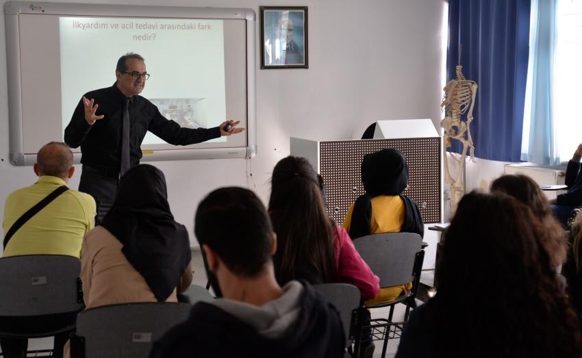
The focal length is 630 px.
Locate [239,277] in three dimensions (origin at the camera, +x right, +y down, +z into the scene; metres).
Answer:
(-0.10, 0.19, 1.19)

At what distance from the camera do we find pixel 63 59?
215 inches

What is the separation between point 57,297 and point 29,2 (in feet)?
11.8

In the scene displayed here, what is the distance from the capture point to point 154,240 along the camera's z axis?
2076mm

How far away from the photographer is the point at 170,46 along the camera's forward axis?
5.75 metres

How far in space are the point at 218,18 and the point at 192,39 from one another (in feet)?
1.00

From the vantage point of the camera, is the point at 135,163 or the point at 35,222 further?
the point at 135,163

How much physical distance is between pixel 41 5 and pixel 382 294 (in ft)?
13.0

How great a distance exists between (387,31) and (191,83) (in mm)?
2081

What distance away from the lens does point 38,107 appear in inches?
213

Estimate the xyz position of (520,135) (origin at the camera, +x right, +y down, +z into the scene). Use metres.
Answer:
(1.99, -0.37, 5.45)

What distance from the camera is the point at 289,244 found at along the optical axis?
2.16 meters

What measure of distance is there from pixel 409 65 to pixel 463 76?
2.11 ft

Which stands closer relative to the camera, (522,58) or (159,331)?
(159,331)

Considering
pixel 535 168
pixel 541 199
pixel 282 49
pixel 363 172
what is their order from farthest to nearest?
1. pixel 282 49
2. pixel 535 168
3. pixel 363 172
4. pixel 541 199

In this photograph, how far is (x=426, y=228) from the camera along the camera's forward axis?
4961 millimetres

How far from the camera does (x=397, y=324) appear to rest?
3.02m

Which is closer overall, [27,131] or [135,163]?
[135,163]

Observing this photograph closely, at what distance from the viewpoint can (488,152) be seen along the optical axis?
19.3ft

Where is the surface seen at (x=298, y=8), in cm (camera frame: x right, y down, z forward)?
(8, -165, 612)

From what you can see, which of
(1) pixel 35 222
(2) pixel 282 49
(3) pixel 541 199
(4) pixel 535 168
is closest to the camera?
(3) pixel 541 199

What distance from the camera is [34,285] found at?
2426 mm

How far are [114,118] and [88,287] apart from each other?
6.86 feet
